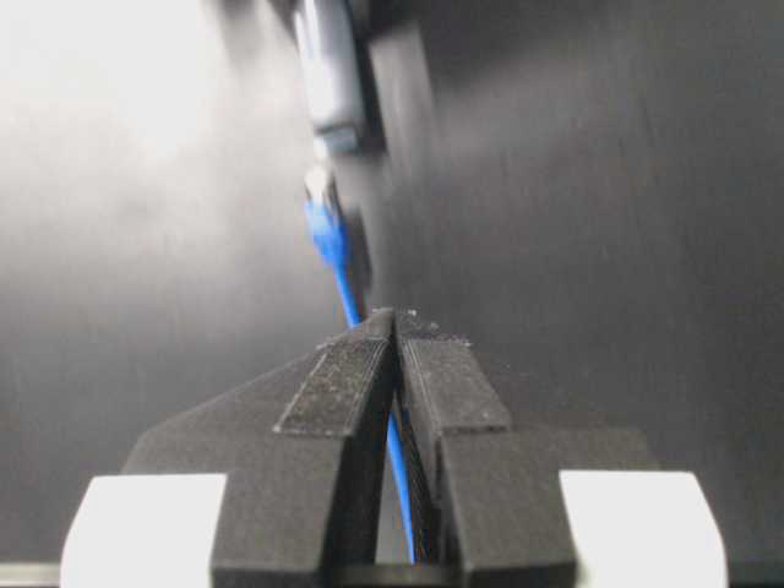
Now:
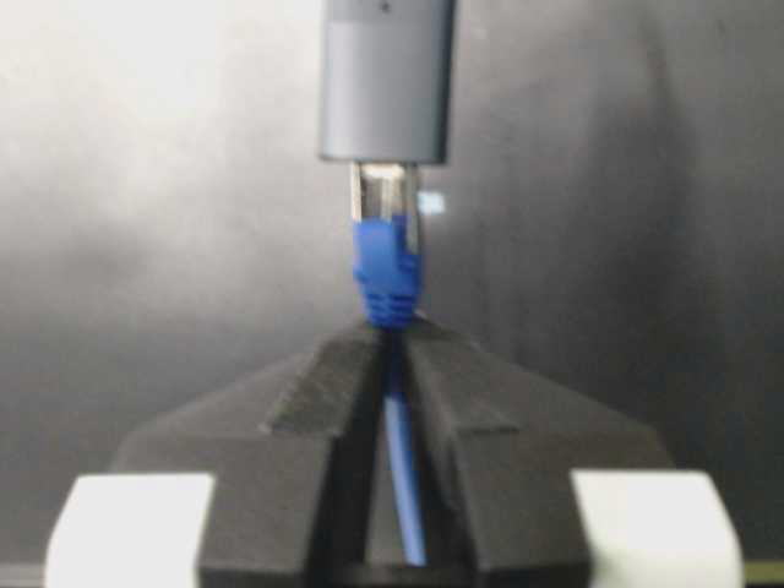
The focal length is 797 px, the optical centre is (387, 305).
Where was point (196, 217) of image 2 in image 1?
[196, 164]
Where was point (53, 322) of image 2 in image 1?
[109, 246]
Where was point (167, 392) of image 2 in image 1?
[190, 280]
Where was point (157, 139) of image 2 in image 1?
[164, 115]
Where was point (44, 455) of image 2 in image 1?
[115, 330]
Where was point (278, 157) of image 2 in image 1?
[246, 117]
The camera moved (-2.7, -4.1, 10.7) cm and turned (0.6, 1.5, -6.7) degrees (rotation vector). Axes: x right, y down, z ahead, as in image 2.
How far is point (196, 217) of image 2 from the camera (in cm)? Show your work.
Match in image 1: (196, 164)
Lens distortion: small
Corrected for the turn = (196, 164) rotated by (-0.6, -1.5, 6.7) degrees = (192, 149)
Shift in y = 149 - 217 = -68 px
Pixels from centre = 149 - 305 = -156 px
Depth = (focal length * move down - pixels from centre * move ahead) / shift = (797 * (-4.1) - (-156) * 10.7) / (-68) = (-3267.7 - (-1669.2)) / (-68) = -1598.5 / (-68) = 23.5 cm
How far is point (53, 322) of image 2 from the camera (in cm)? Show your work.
Match in image 1: (109, 246)
Lens distortion: small
Corrected for the turn = (109, 246) rotated by (-0.6, -1.5, 6.7) degrees = (94, 220)
Shift in y = 220 - 322 = -102 px
Pixels from centre = 220 - 305 = -85 px
Depth = (focal length * move down - pixels from centre * move ahead) / shift = (797 * (-4.1) - (-85) * 10.7) / (-102) = (-3267.7 - (-909.5)) / (-102) = -2358.2 / (-102) = 23.1 cm
